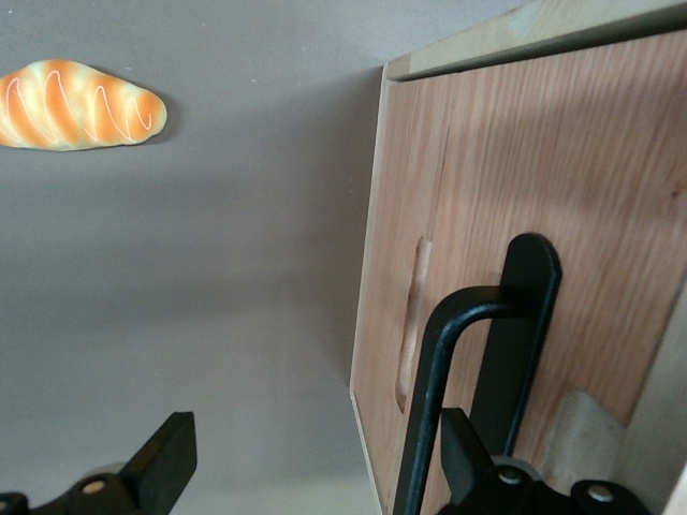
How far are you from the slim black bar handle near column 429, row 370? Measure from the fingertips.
I estimate 4.6 cm.
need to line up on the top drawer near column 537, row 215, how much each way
You'd go 7.9 cm right and 7.2 cm up.
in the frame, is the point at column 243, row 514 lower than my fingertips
Yes.
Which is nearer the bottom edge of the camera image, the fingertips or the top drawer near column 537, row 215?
The fingertips are nearer the bottom of the camera image than the top drawer near column 537, row 215.
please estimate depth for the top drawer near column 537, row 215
I'd say 14.5 cm.
